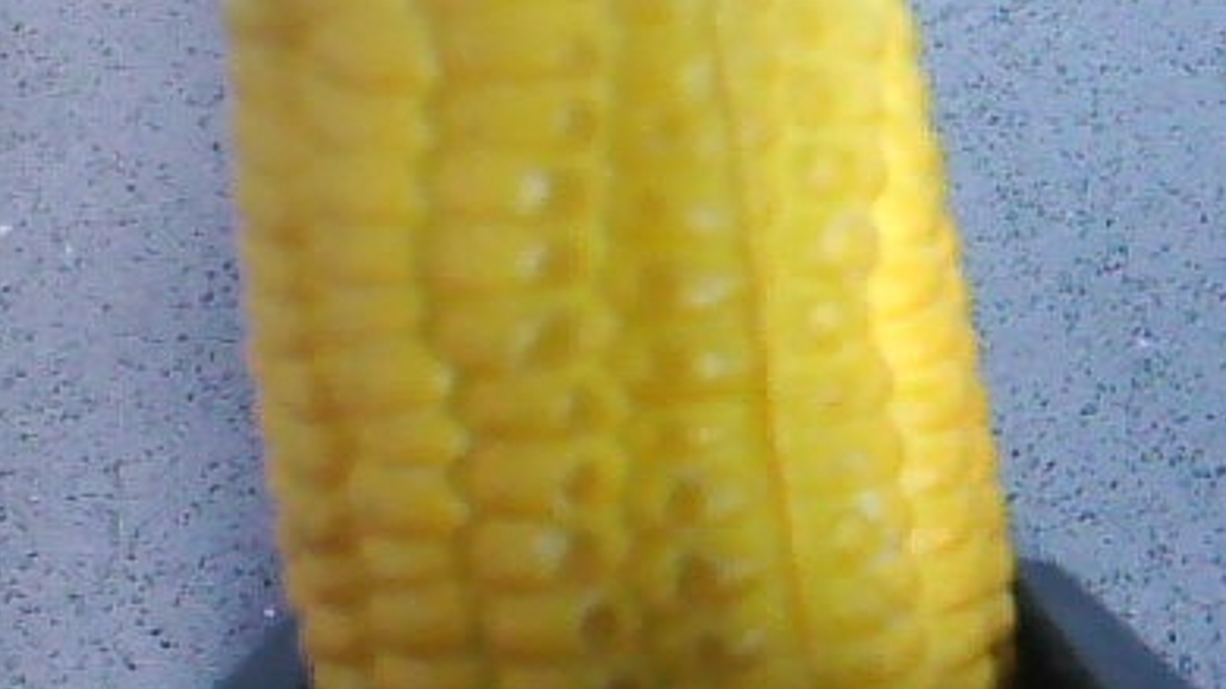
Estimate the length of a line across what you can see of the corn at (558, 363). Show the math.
Physical span ~ 4.4 cm
Opposite edges: (263, 409), (962, 301)
Span in pixels = sqrt((962 - 263)**2 + (409 - 301)**2) = 707 px
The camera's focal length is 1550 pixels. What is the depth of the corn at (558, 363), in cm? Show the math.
Distance = focal length * physical span / span in pixels = 1550 * 4.4 / 707 = 9.6 cm
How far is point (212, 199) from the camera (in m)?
0.41
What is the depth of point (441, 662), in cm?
9.1
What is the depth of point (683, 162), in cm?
8.8
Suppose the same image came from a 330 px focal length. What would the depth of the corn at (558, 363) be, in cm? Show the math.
Distance = focal length * physical span / span in pixels = 330 * 4.4 / 707 = 2.1 cm
